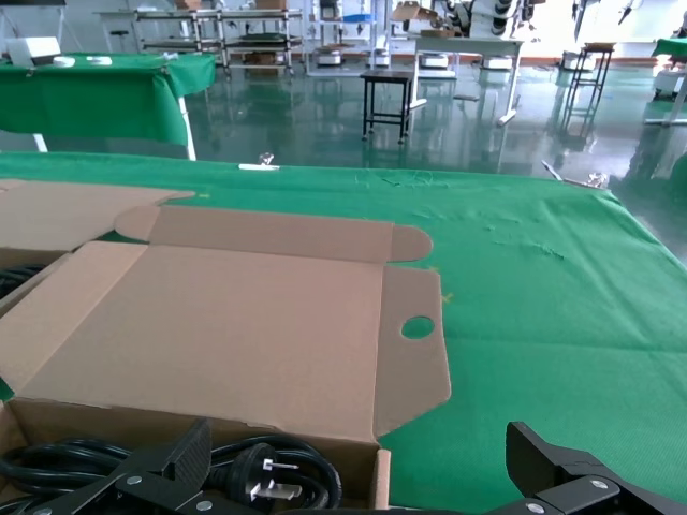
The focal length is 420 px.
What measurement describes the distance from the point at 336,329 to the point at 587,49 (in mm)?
4631

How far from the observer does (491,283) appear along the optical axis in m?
0.464

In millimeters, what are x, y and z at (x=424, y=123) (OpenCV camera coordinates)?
(616, -1062, 3280)

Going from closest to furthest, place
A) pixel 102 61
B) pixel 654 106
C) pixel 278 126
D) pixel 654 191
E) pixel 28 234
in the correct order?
pixel 28 234 < pixel 102 61 < pixel 654 191 < pixel 278 126 < pixel 654 106

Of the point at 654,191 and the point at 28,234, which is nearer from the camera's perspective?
the point at 28,234

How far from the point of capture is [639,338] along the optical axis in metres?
0.392

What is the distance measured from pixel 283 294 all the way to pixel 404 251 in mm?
123

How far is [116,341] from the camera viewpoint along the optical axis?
30.3 centimetres

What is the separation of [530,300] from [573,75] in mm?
4964

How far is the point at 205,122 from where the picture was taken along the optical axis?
3.363 m

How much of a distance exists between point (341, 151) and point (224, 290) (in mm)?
2571

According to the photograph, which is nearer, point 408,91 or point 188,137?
point 188,137

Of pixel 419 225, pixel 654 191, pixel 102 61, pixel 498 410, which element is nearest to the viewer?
pixel 498 410

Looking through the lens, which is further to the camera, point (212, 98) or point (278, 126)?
point (212, 98)

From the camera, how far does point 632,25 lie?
14.484ft

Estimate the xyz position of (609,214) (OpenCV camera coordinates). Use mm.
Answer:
(379, -66, 599)

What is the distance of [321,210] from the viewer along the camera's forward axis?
610mm

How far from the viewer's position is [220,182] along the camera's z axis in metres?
0.695

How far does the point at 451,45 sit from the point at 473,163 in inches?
48.08

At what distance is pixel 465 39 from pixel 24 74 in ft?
9.285

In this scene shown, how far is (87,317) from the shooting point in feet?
1.053

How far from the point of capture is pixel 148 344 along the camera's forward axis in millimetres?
302

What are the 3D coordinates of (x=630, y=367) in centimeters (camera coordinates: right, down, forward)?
(24.8, 9.4, 36.2)
